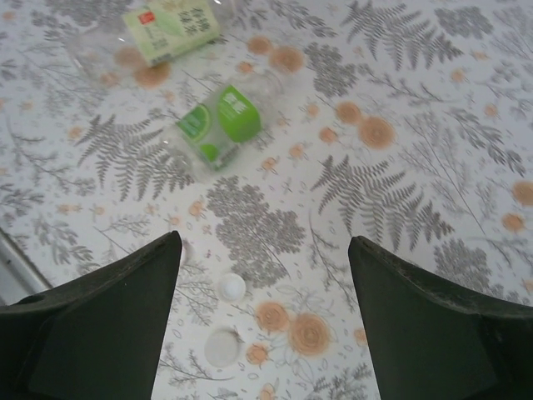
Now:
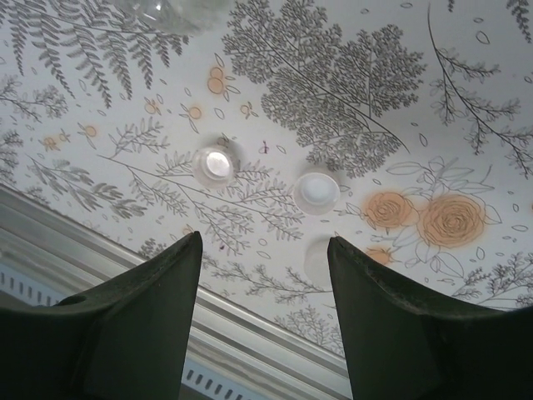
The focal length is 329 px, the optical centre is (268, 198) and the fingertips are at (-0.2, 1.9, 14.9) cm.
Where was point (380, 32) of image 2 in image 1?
[287, 212]
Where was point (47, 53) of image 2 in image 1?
[103, 162]
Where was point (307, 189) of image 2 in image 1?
[227, 286]
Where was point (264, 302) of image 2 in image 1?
[159, 381]
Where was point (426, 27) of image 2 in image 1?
[308, 217]
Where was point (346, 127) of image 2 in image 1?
[259, 255]
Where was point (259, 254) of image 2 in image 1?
[173, 332]
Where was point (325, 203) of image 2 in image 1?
[234, 300]
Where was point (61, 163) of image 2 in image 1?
[60, 224]
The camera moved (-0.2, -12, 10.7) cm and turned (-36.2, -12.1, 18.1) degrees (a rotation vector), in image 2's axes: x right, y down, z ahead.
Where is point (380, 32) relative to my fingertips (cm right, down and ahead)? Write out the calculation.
In image 1: (287, 212)
Lens distortion: small
Corrected for the turn = (287, 212) rotated by (36.2, 12.1, -18.1) degrees = (337, -46)
Shift in y = -46 - 32 = -78 px
Pixels from centre = -46 - 198 = -244 px
Depth = (focal length × move down - pixels from centre × move ahead) / shift = (329 × (-12) - (-244) × 10.7) / (-78) = (-3948 - (-2610.8)) / (-78) = -1337.2 / (-78) = 17.1 cm
Right of the camera = (x - centre x) × depth / focal length = (380 - 268) × 17.1 / 329 = 5.8 cm
Down from the camera = (y - centre y) × depth / focal length = (32 - 198) × 17.1 / 329 = -8.6 cm
From the fingertips = (right, down, depth) - fingertips = (5.8, -8.6, 17.1) - (-0.2, 1.9, 14.9) = (6.0, -10.5, 2.2) cm
Would the fingertips close on that exact spot? no
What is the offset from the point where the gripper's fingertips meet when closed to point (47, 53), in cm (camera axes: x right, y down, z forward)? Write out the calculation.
In image 1: (103, 162)
Lens distortion: small
Corrected for the turn = (103, 162) rotated by (36.2, 12.1, -18.1) degrees = (114, -20)
Shift in y = -20 - 53 = -73 px
Pixels from centre = -20 - 198 = -218 px
Depth = (focal length × move down - pixels from centre × move ahead) / shift = (329 × (-12) - (-218) × 10.7) / (-73) = (-3948 - (-2332.6)) / (-73) = -1615.4 / (-73) = 22.1 cm
Right of the camera ≈ -15.0 cm
Down from the camera ≈ -9.9 cm
From the fingertips = (right, down, depth) - fingertips = (-15.0, -9.9, 22.1) - (-0.2, 1.9, 14.9) = (-14.8, -11.8, 7.2) cm
Would the fingertips close on that exact spot? no
